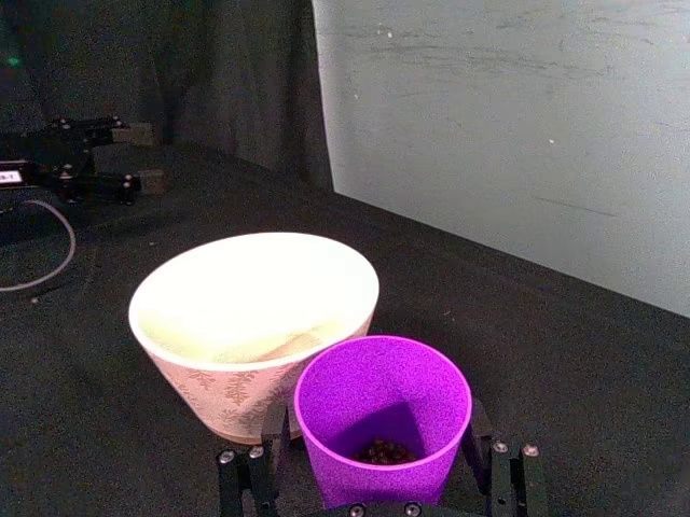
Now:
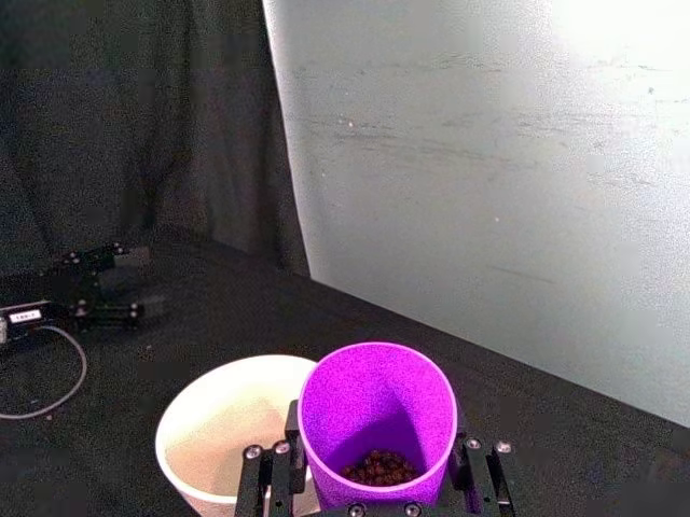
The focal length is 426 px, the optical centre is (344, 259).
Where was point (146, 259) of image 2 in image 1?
[149, 137]
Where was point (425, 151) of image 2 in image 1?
[474, 61]
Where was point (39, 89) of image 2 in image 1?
out of view
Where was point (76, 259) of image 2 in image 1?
[66, 124]
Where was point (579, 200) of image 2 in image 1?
[659, 113]
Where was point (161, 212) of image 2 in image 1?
[181, 129]
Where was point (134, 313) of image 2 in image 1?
[127, 184]
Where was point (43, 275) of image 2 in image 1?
[26, 136]
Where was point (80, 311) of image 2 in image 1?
[64, 175]
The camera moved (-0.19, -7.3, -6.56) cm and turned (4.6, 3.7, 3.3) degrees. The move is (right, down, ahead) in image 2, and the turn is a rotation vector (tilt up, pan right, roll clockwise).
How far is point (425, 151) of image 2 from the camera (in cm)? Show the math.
Same point in image 1: (474, 61)
Lens distortion: small
Without the rotation = (474, 61) rotated by (-4.6, -3.7, -3.3) degrees = (431, 98)
Disparity in y = 98 − 151 = -53 px
Pixels from centre = 98 − 259 = -161 px
Depth = (focal length × move down − pixels from centre × move ahead) / disparity = (426 × (-7.3) − (-161) × (-6.56)) / (-53) = (-3109.8 − 1056.16) / (-53) = -4165.96 / (-53) = 78.6 cm
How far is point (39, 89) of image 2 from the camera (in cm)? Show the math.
Same point in image 1: out of view, so can't triangulate
Depth ≈ 71.4 cm
